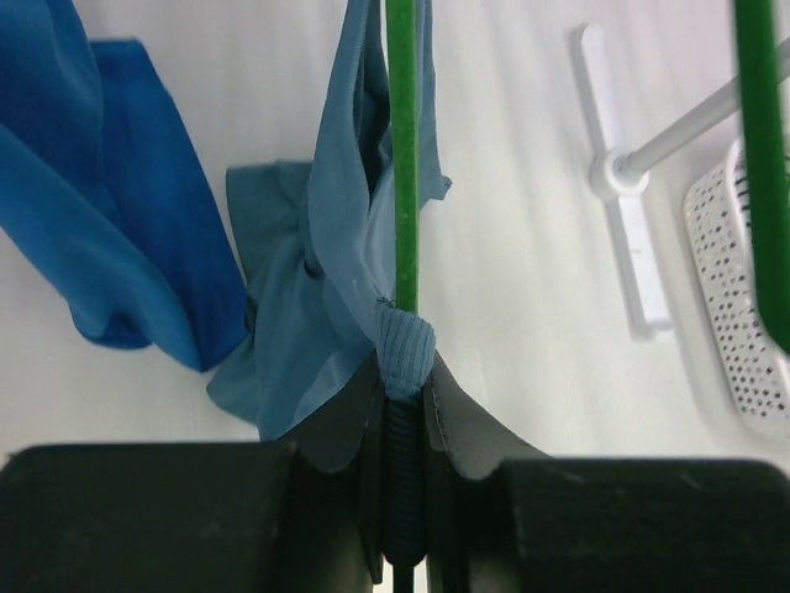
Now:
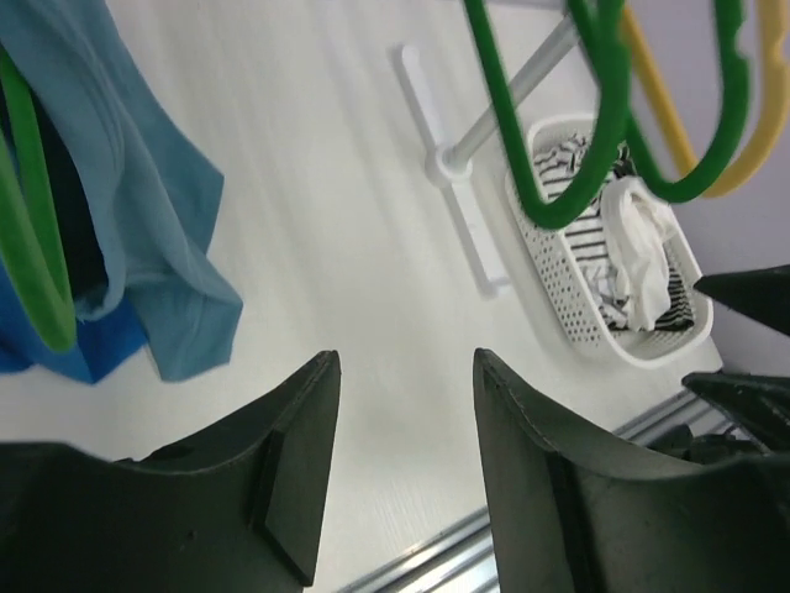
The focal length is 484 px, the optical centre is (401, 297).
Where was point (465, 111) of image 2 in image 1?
[649, 110]
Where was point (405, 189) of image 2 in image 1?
[561, 198]
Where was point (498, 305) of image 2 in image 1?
[652, 352]
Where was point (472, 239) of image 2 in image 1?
[633, 267]
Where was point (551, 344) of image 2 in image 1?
[711, 408]
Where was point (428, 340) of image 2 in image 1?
[560, 379]
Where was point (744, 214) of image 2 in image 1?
out of view
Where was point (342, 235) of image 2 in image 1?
[480, 244]
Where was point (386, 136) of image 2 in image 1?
[549, 133]
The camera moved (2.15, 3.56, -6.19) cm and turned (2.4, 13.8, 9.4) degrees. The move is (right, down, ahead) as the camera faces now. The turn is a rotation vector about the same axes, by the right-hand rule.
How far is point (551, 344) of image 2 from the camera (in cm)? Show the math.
In image 1: (711, 408)
Lens distortion: small
Without the rotation = (711, 408) rotated by (-2.4, -13.8, -9.4) degrees = (582, 378)
Shift in y = 378 - 344 = 34 px
Pixels from centre = 378 - 297 = 81 px
Depth = (focal length * move down - pixels from centre * move ahead) / shift = (484 * 3.56 - 81 * (-6.19)) / 34 = (1723.04 - (-501.39)) / 34 = 2224.43 / 34 = 65.4 cm
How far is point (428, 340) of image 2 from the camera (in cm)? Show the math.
In image 1: (560, 379)
Lens distortion: small
Without the rotation = (560, 379) rotated by (-2.4, -13.8, -9.4) degrees = (451, 379)
Shift in y = 379 - 340 = 39 px
Pixels from centre = 379 - 297 = 82 px
Depth = (focal length * move down - pixels from centre * move ahead) / shift = (484 * 3.56 - 82 * (-6.19)) / 39 = (1723.04 - (-507.58)) / 39 = 2230.62 / 39 = 57.2 cm
